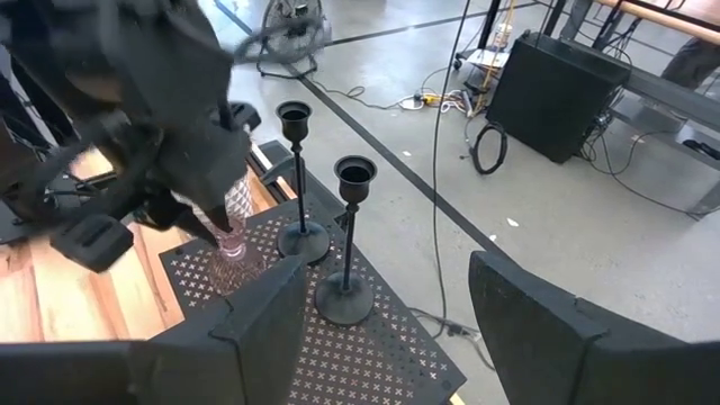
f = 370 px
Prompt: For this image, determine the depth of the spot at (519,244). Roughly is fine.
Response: 1.87 meters

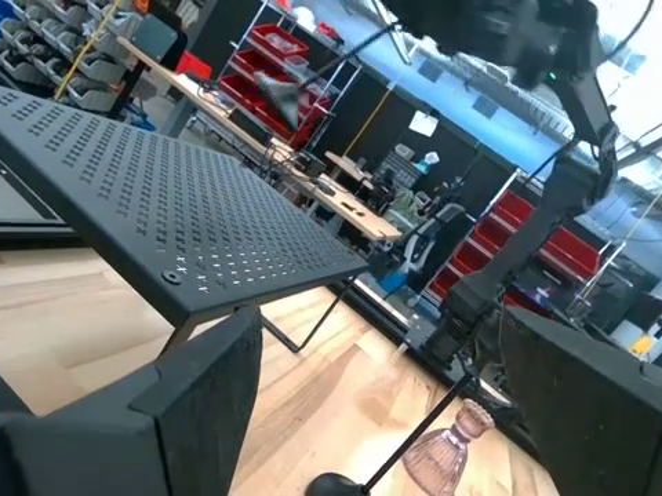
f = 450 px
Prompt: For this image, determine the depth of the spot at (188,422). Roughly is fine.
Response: 0.07 meters

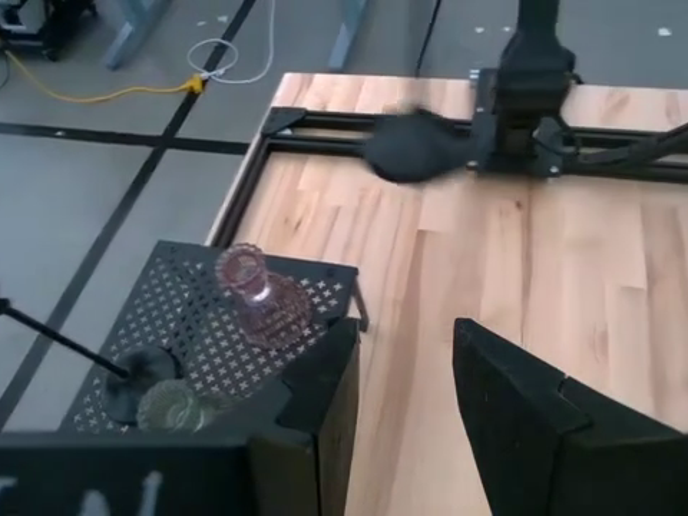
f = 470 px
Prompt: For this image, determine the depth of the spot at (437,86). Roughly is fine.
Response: 0.75 meters

